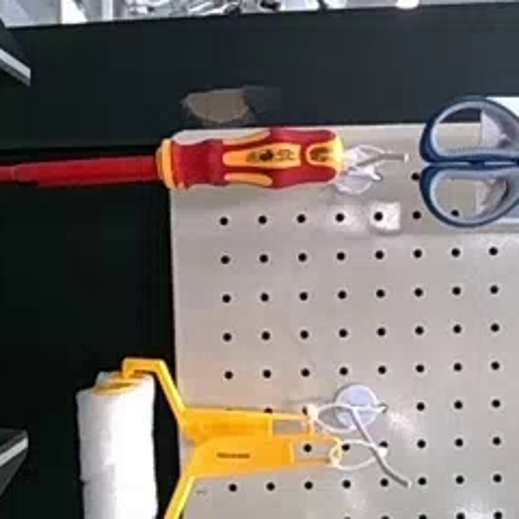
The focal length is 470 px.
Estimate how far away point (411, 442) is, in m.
0.364
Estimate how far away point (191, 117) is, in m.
0.402
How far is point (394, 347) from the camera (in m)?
0.362
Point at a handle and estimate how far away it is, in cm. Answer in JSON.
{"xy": [509, 178], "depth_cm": 26.9}
